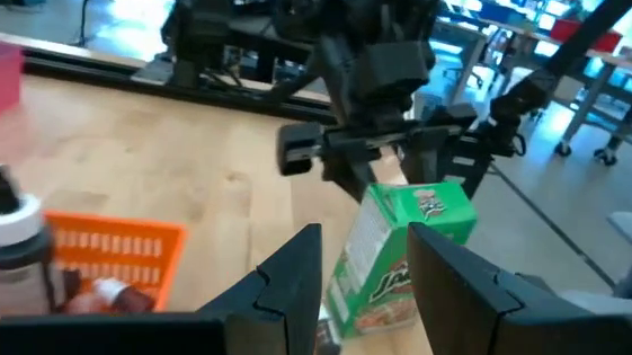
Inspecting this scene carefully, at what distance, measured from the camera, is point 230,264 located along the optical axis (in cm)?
32.6

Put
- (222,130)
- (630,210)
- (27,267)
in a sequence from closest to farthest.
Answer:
(27,267), (222,130), (630,210)

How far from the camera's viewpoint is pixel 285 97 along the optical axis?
0.632 meters

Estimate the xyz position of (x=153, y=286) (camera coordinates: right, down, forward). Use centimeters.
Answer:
(-12.2, 8.2, 28.0)

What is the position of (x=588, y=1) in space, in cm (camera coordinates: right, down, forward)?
(292.0, -188.3, 373.3)

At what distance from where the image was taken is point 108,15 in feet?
12.164

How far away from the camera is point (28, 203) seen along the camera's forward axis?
0.651 ft

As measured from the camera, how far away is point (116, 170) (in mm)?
406

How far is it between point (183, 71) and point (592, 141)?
4406 mm

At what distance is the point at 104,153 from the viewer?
0.429 metres

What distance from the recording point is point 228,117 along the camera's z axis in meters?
0.595

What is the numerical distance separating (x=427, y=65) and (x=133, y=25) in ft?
13.334

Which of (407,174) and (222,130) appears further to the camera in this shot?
(222,130)

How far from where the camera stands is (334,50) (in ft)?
1.145

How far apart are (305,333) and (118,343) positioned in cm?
4.7

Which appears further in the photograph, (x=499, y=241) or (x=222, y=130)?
(x=499, y=241)

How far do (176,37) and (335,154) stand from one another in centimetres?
42.3
